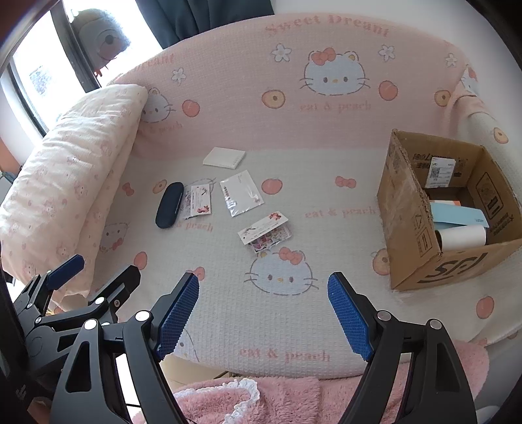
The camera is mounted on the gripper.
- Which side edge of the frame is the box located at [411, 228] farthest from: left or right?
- left
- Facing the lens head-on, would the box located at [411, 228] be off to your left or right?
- left
